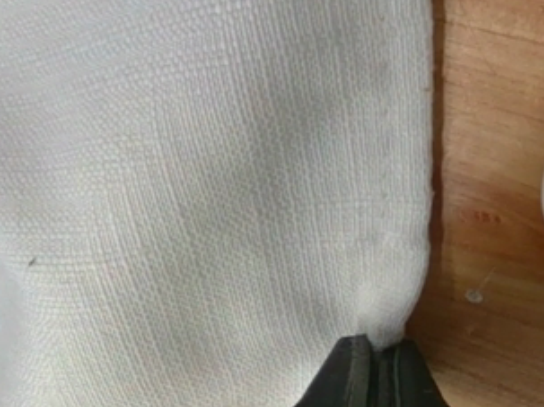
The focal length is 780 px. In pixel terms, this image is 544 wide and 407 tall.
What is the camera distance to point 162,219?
157 mm

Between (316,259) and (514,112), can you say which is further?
(316,259)

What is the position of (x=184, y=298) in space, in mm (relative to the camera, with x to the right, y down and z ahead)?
(-18, 20, 164)

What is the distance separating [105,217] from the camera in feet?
0.540

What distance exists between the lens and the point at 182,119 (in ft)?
0.479

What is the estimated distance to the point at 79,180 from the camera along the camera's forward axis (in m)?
0.166

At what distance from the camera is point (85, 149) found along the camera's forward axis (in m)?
0.162

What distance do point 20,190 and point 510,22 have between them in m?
0.111

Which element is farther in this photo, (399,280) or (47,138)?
(47,138)

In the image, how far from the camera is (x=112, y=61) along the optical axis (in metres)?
0.151

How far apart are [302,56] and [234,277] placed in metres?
0.049

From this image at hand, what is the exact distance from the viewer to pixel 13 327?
19.6 centimetres

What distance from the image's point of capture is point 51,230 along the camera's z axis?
175mm

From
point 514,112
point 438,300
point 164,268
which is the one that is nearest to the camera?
point 514,112

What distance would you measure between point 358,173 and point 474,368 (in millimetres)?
43

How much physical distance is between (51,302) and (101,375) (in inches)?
0.79

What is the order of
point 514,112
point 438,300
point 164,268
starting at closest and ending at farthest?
point 514,112
point 438,300
point 164,268

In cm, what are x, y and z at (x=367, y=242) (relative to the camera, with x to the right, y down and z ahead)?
(1.8, 0.7, 14.0)

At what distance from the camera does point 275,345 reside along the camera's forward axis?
0.161 metres

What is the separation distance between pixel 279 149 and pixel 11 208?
2.78 inches

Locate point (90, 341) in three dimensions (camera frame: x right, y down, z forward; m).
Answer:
(-0.040, 0.031, 0.179)
